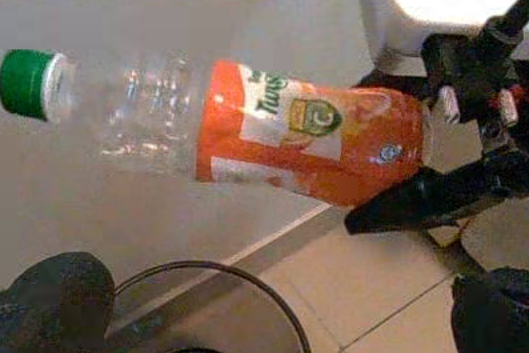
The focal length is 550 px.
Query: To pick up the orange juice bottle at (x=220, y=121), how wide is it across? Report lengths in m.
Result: Approx. 0.051 m.
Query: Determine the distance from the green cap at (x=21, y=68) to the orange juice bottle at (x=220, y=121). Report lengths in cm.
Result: Approx. 8.5 cm.
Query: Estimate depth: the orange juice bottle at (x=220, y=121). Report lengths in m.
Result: Approx. 0.221 m.
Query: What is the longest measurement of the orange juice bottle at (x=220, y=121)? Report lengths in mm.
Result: Approx. 178 mm.
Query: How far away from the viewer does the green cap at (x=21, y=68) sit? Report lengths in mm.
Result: Approx. 223 mm.
